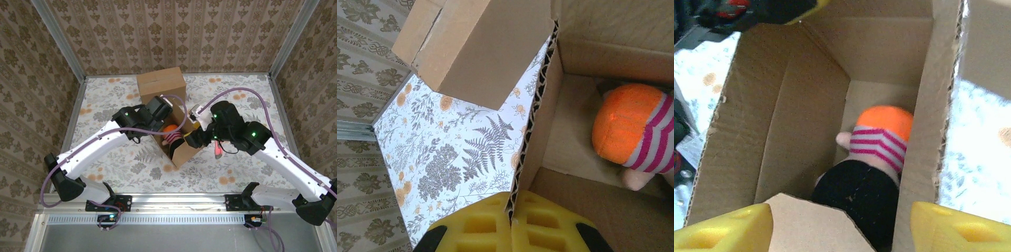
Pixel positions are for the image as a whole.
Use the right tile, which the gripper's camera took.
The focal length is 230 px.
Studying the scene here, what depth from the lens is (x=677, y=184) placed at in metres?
0.399

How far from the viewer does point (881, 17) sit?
7.70 inches

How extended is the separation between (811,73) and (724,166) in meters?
0.137

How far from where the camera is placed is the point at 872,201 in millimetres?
237

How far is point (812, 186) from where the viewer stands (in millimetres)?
292

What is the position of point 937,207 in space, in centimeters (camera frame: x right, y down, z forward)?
(3.5, 3.0, 8.4)

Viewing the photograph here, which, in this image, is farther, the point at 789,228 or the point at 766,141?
the point at 766,141

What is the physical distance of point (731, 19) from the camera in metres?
0.108

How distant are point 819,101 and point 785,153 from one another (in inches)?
3.20

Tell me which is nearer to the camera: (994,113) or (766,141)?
(766,141)

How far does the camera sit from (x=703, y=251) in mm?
61

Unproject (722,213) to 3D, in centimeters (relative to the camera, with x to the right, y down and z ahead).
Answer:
(-9.6, 7.0, 17.8)

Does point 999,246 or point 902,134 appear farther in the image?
point 902,134

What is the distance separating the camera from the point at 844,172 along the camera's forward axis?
0.260 metres

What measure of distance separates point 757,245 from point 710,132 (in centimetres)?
10.6

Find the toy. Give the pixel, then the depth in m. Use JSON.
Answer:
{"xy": [880, 136], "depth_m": 0.265}

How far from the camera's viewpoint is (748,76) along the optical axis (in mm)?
180

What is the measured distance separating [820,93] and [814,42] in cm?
6.2
